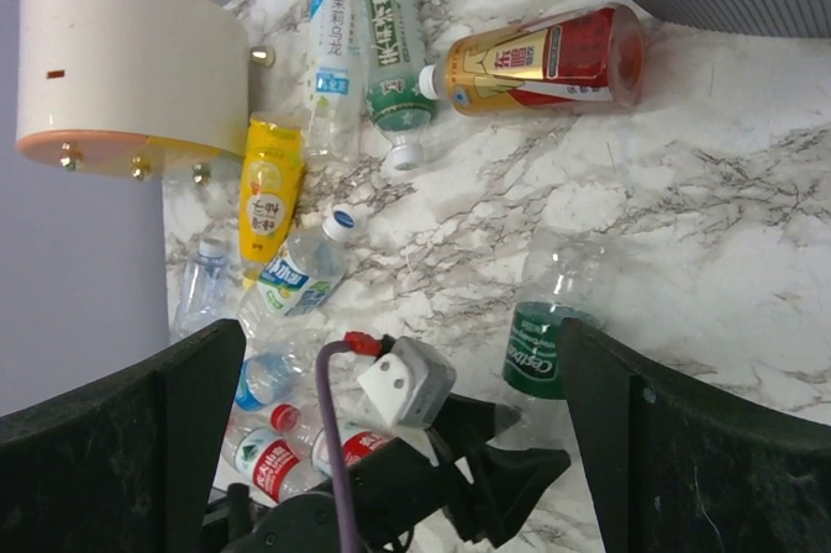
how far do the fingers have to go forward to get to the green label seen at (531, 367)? Something like 107 mm.
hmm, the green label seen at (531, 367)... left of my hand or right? I'm going with right.
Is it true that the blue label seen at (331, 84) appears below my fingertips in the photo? No.
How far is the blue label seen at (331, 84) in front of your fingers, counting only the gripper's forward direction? About 400 mm.
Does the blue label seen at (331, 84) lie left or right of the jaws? Confirmed: left.
